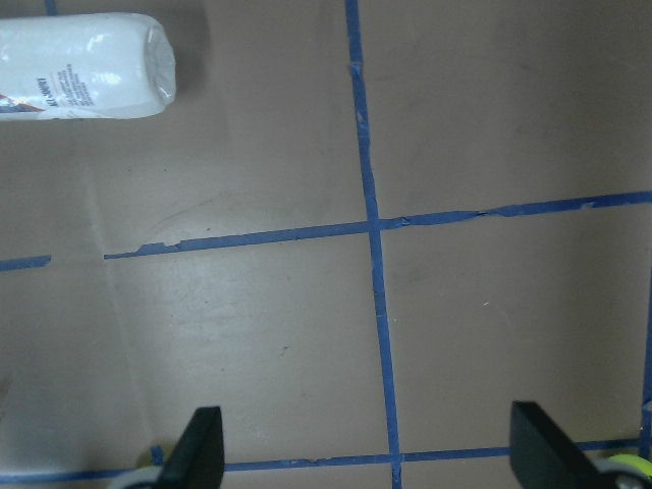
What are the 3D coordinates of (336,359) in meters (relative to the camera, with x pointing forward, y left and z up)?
(0.449, -0.008, -0.109)

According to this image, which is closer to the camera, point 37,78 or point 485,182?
point 37,78

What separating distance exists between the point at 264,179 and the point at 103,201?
148 mm

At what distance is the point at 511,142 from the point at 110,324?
40.0 cm

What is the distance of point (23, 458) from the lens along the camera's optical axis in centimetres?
50.8

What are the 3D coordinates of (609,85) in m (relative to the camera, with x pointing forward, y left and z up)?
(0.368, -0.220, 0.125)

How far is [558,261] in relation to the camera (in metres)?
0.409

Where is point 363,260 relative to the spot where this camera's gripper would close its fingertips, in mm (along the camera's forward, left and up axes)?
(261, -19, 44)

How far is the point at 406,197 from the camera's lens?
1.323 ft

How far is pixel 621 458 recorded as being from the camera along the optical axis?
44.2 centimetres

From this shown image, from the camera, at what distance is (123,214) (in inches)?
16.78

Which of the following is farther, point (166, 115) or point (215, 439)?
point (166, 115)

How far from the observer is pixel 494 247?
40.9cm

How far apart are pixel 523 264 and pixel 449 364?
11.4 cm

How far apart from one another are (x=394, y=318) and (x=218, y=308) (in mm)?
164

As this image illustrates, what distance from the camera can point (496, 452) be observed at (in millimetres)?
464

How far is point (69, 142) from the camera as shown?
0.413 meters

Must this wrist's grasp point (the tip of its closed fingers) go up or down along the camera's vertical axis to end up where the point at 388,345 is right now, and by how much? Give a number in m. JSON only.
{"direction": "down", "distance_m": 0.037}

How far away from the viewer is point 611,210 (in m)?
0.394

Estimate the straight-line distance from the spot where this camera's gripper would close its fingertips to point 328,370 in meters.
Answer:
0.299

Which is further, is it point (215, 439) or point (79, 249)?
point (79, 249)

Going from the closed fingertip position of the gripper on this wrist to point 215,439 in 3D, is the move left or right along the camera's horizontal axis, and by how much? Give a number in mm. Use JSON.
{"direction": "left", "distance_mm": 44}

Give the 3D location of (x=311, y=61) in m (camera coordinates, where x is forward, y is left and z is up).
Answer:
(0.380, 0.014, 0.147)

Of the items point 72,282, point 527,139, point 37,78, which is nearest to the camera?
point 37,78

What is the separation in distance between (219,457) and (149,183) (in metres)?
0.325

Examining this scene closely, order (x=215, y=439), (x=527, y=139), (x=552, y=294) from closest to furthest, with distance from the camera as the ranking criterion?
(x=215, y=439) → (x=527, y=139) → (x=552, y=294)

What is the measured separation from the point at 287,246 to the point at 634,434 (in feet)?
1.228
